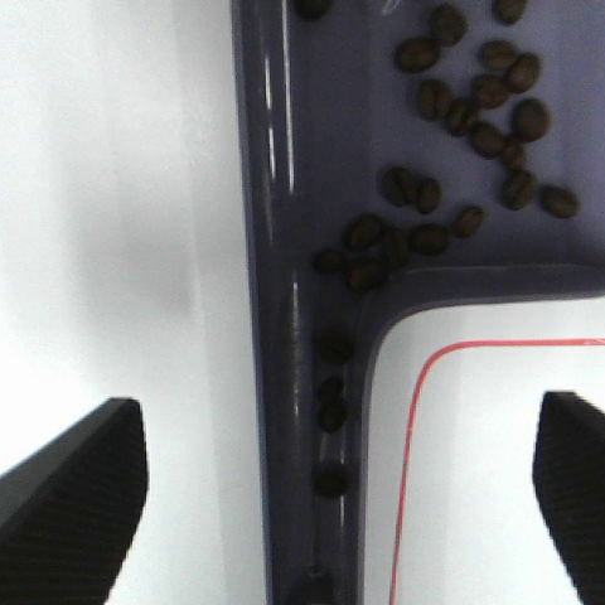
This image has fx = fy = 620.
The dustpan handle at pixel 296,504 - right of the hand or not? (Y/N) N
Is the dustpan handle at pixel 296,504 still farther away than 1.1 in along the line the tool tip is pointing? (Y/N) Y
